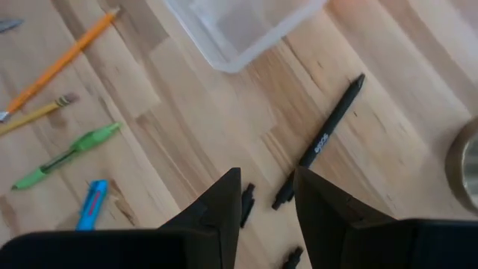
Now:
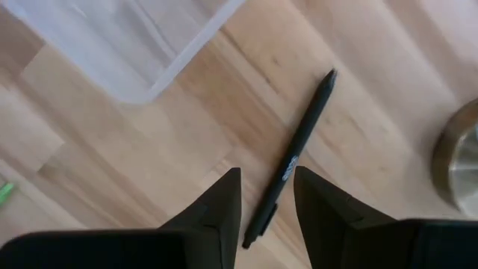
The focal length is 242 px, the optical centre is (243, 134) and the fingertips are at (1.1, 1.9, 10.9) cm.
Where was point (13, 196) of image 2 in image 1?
[115, 133]
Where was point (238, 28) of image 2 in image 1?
[296, 40]
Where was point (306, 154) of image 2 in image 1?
[334, 137]
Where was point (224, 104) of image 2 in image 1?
[277, 90]
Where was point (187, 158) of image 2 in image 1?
[242, 126]
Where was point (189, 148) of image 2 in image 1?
[245, 119]
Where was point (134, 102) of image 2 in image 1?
[220, 70]
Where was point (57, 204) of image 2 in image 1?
[141, 146]
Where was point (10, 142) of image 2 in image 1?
[126, 95]
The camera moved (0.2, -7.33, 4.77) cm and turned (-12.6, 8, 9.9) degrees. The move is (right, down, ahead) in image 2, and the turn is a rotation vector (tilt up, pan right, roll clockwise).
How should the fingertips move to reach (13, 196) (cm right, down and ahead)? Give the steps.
Match in image 1: (115, 133)
Lens distortion: small
Corrected for the turn = (115, 133) rotated by (12.6, -8, -9.9) degrees = (63, 104)
Shift in y = 104 - 196 = -92 px
Pixels from centre = 104 - 134 = -30 px
Depth = (focal length * move down - pixels from centre * move ahead) / shift = (242 * (-7.33) - (-30) * 4.77) / (-92) = (-1773.86 - (-143.1)) / (-92) = -1630.76 / (-92) = 17.7 cm
Right of the camera ~ -17.1 cm
Down from the camera ~ 4.5 cm
From the fingertips = (right, down, depth) - fingertips = (-17.1, 4.5, 17.7) - (1.1, 1.9, 10.9) = (-18.2, 2.6, 6.8) cm
Between the fingers? no
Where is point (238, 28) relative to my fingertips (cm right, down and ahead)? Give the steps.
Match in image 1: (296, 40)
Lens distortion: small
Corrected for the turn = (296, 40) rotated by (12.6, -8, -9.9) degrees = (242, -32)
Shift in y = -32 - 28 = -60 px
Pixels from centre = -32 - 134 = -166 px
Depth = (focal length * move down - pixels from centre * move ahead) / shift = (242 * (-7.33) - (-166) * 4.77) / (-60) = (-1773.86 - (-791.82)) / (-60) = -982.04 / (-60) = 16.4 cm
Right of the camera = (x - centre x) * depth / focal length = (238 - 243) * 16.4 / 242 = -0.3 cm
Down from the camera = (y - centre y) * depth / focal length = (28 - 134) * 16.4 / 242 = -7.2 cm
From the fingertips = (right, down, depth) - fingertips = (-0.3, -7.2, 16.4) - (1.1, 1.9, 10.9) = (-1.4, -9.1, 5.5) cm
Between the fingers? no
